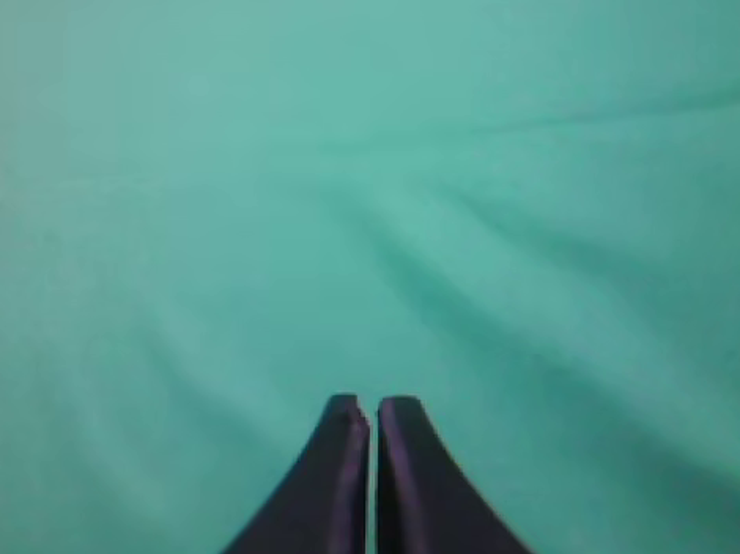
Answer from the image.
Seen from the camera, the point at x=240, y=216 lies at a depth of 13.1 in.
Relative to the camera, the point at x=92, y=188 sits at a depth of 13.6 in.
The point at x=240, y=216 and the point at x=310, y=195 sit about 1.3 in from each other.
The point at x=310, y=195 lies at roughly 13.1 in from the camera.
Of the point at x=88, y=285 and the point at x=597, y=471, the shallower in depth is the point at x=597, y=471.
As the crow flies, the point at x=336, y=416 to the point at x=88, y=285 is 9.9 in.
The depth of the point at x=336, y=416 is 4.2 in.
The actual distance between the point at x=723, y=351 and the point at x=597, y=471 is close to 2.6 in.
